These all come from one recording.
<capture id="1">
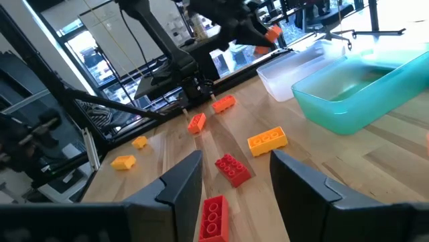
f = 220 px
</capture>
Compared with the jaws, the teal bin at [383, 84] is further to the right in the image.
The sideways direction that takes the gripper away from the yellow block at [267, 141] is left.
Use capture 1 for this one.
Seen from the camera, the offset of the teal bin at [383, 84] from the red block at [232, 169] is 21.1 cm to the right, 12.9 cm up and 4.7 cm back.
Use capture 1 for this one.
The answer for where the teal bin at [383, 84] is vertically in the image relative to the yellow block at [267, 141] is up.
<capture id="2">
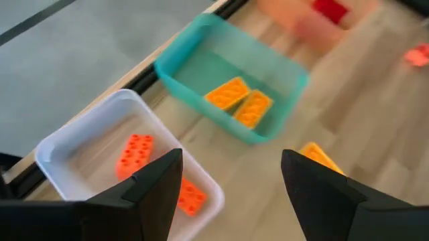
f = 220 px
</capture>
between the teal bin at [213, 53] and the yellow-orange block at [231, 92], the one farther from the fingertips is the teal bin.
